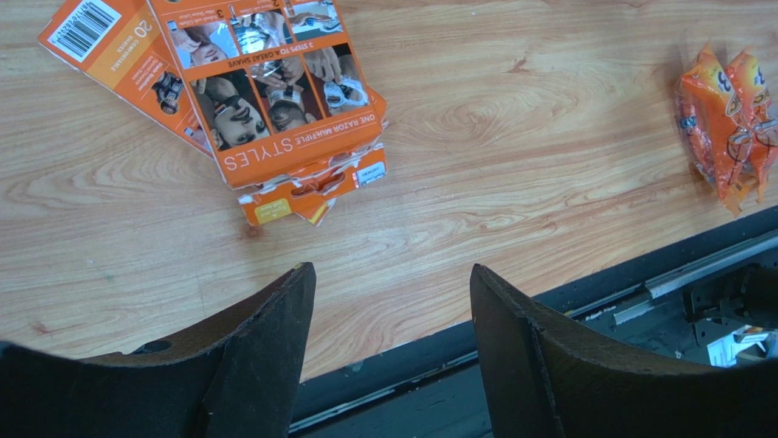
For the fingers to line up with the orange multi-pack at (265,59), the hand should shift 2.9 inches left.
The orange multi-pack at (265,59) sits 8.8 inches from the camera.
